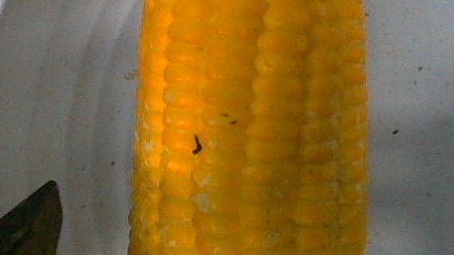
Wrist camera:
Q1. How far sideways must you move the gripper to be aligned with the corn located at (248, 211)?
A1. 2 mm to the left

Q2. Compute the depth of the corn in camera coordinates.
A2. 85 mm

